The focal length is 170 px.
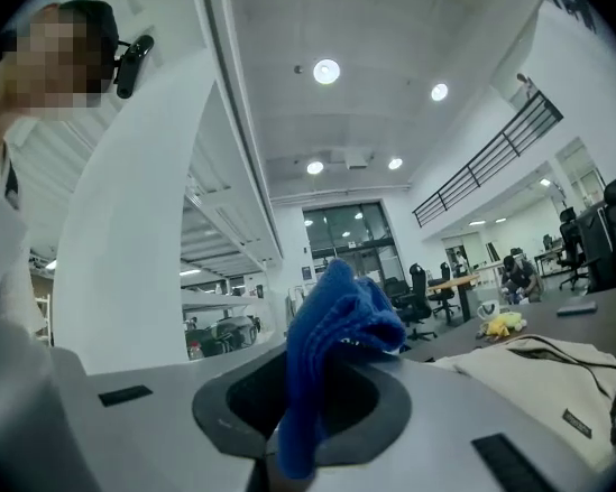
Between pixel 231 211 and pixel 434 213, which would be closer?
pixel 231 211

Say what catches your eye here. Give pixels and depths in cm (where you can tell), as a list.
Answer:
- backpack (536,389)
- cloth (325,339): 8.1 cm

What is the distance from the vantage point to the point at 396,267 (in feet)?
19.188

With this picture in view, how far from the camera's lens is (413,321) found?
2.107 m

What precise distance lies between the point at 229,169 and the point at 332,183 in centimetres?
551.4

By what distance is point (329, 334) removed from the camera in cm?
8.1

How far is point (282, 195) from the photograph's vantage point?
6.071 meters

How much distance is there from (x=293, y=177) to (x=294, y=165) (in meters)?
0.577

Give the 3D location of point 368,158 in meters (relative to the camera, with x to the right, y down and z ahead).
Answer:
(2.234, -3.262, 5.740)

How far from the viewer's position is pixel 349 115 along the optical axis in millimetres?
4249

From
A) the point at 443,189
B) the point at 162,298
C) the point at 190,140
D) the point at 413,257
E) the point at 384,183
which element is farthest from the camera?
the point at 384,183

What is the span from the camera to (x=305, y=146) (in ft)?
16.755

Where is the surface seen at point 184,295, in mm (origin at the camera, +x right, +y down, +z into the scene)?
(-404, 157, 464)

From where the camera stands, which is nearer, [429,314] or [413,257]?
[429,314]

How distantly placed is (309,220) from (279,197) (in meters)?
1.368

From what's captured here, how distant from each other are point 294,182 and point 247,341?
236.04 inches

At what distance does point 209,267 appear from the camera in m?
1.654

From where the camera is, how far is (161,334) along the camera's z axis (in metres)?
0.236
